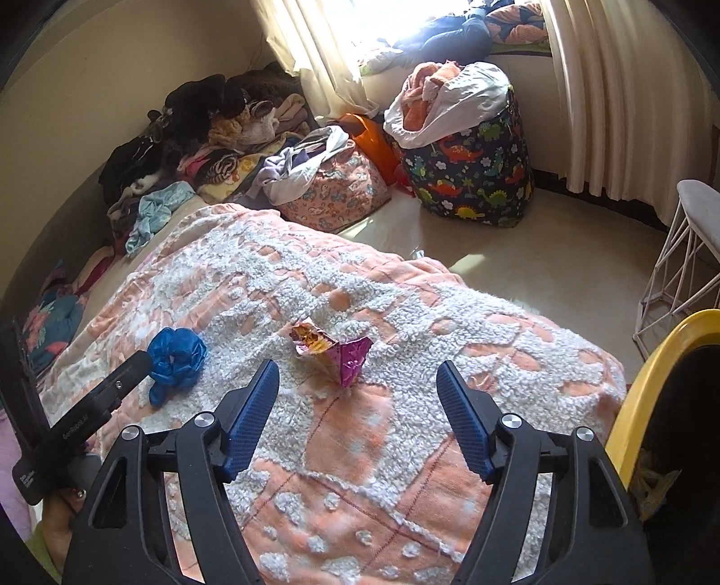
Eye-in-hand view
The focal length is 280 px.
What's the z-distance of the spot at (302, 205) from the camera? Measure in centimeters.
About 116.9 cm from the camera.

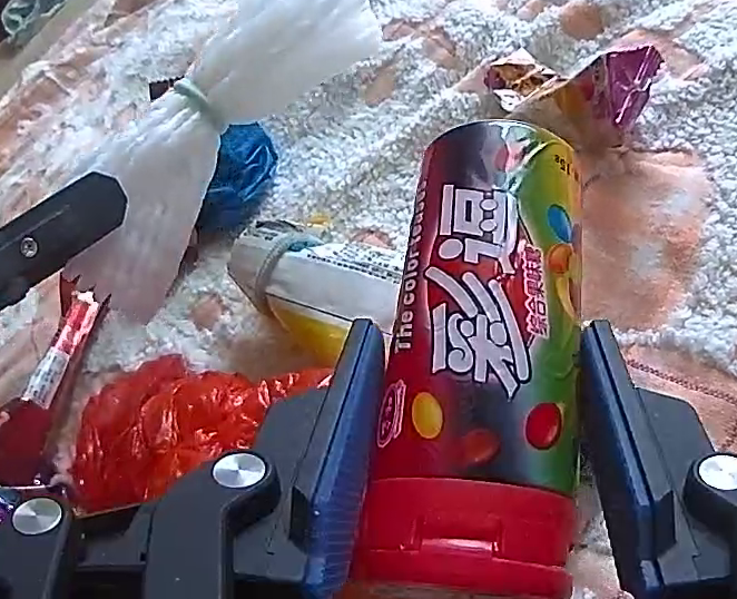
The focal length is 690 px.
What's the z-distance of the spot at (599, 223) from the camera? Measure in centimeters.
About 19.2 cm from the camera.

